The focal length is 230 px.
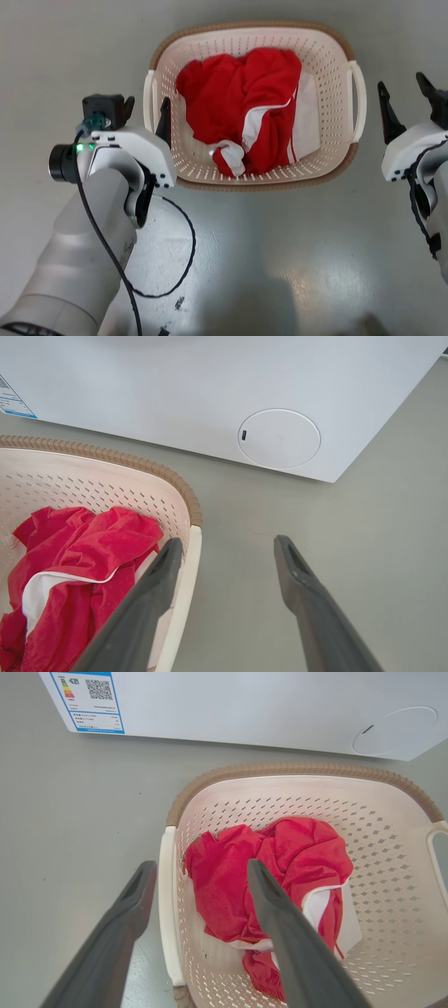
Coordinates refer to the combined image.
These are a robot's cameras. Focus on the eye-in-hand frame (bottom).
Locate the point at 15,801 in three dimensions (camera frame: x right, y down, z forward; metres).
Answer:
(-0.313, -0.058, 0.306)

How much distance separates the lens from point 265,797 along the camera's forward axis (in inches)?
10.45

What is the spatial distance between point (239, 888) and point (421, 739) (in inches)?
14.92

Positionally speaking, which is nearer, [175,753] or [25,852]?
[25,852]

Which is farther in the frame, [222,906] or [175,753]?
[175,753]

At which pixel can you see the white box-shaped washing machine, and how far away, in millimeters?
[234,705], 295 millimeters

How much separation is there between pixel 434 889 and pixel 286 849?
0.16 metres

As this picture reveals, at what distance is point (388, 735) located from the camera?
36.0 centimetres

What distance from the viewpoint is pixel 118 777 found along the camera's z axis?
0.35m

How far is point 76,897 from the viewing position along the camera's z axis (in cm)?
29.5

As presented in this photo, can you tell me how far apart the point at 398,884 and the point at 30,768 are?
1.788ft

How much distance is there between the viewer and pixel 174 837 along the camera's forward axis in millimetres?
190

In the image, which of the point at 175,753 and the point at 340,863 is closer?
the point at 340,863

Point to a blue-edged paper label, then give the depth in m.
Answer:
(91,699), 0.277 m

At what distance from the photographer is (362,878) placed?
1.100 ft

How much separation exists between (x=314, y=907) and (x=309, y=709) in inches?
10.04

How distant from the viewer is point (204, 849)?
31.7cm

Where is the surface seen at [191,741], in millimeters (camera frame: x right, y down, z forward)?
(-57, -171, 386)

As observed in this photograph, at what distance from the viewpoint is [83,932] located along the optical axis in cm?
28.7
